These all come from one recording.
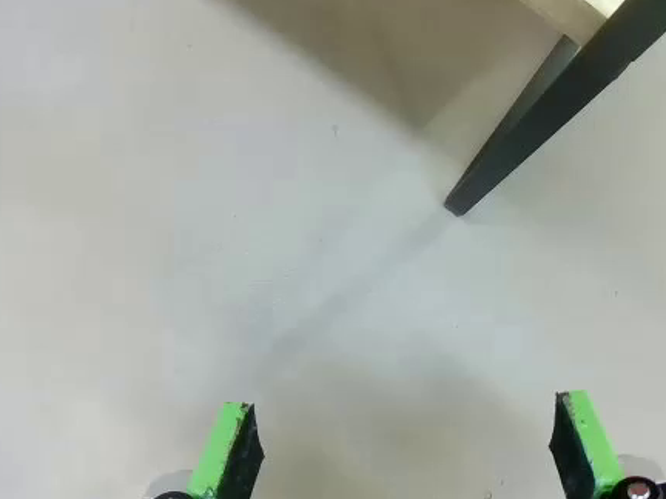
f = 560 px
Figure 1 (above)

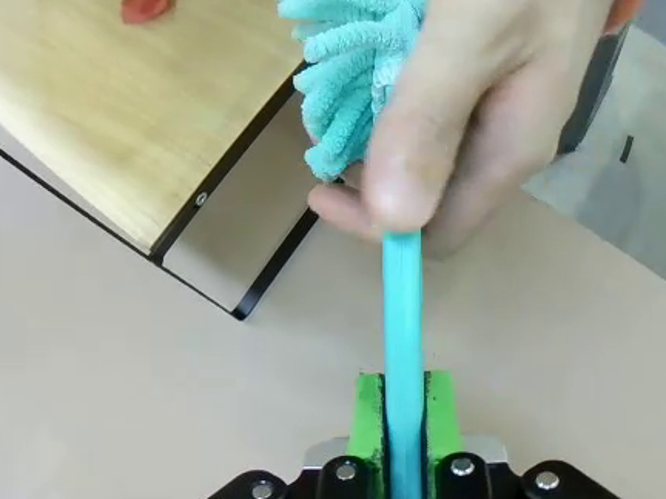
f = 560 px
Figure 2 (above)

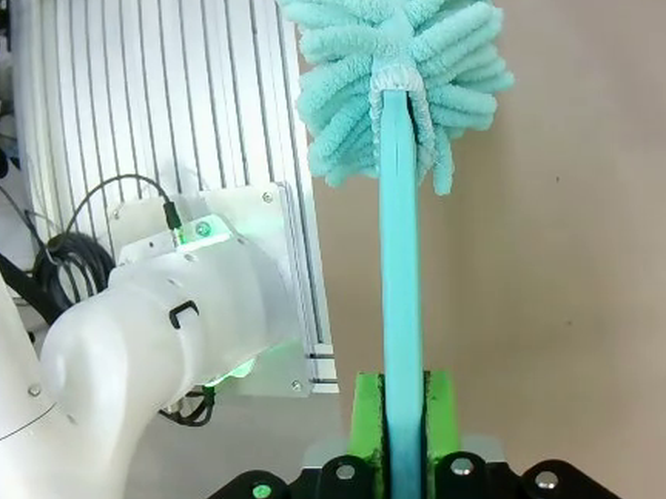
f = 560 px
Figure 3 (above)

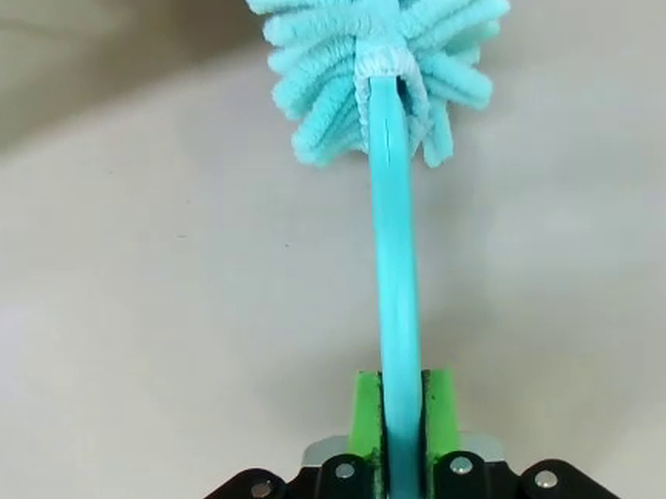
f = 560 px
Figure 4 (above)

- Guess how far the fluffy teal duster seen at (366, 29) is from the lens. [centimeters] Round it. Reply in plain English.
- The distance from the camera to the fluffy teal duster seen at (366, 29) comes out to 13 centimeters.
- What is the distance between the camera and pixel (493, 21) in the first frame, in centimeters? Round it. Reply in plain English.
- The estimated depth of pixel (493, 21) in the first frame from the camera is 28 centimeters.
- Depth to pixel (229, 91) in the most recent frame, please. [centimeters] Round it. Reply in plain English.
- The distance from the camera to pixel (229, 91) in the most recent frame is 24 centimeters.
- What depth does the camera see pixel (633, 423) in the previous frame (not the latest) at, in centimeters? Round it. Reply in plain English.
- In camera coordinates, pixel (633, 423) in the previous frame (not the latest) has a depth of 37 centimeters.
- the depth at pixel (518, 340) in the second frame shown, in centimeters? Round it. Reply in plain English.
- As far as I can tell, pixel (518, 340) in the second frame shown is 38 centimeters from the camera.
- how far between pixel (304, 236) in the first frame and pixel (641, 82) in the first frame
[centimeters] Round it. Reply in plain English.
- The distance from pixel (304, 236) in the first frame to pixel (641, 82) in the first frame is 22 centimeters.
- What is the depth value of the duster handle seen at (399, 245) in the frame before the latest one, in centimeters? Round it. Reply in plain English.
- The duster handle seen at (399, 245) in the frame before the latest one lies at roughly 13 centimeters from the camera.
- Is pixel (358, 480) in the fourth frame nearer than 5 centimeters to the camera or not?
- no
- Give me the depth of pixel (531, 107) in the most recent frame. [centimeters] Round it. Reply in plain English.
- As far as I can tell, pixel (531, 107) in the most recent frame is 21 centimeters from the camera.
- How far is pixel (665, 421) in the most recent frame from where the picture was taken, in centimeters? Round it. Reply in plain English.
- The depth of pixel (665, 421) in the most recent frame is 21 centimeters.
